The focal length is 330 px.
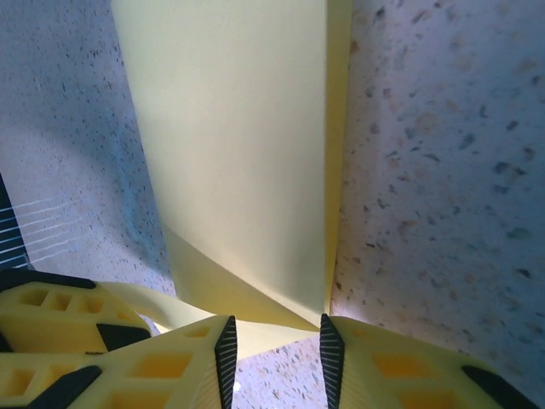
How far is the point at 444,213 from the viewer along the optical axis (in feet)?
0.240

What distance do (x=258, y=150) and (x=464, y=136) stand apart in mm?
54

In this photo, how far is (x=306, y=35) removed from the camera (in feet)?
0.257

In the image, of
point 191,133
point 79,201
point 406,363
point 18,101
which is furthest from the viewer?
point 18,101

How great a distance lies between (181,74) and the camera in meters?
0.112

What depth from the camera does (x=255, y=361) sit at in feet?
0.484

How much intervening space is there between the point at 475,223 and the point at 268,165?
5.5cm

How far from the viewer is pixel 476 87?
6.2 cm

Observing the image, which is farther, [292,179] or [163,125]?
[163,125]

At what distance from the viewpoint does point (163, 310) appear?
0.191 m

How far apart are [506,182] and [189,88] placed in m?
0.095

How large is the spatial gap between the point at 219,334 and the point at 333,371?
3.0 cm

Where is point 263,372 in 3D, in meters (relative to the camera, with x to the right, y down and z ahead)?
(-0.004, 0.072, 0.146)

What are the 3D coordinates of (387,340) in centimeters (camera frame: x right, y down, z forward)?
(2.5, 2.9, 7.3)

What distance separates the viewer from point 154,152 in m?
0.142

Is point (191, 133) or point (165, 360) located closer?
point (165, 360)

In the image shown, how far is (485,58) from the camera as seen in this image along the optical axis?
0.060 meters

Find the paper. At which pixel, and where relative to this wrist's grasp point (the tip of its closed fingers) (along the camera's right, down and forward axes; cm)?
(239, 153), offset (-1.2, -5.2, 1.3)
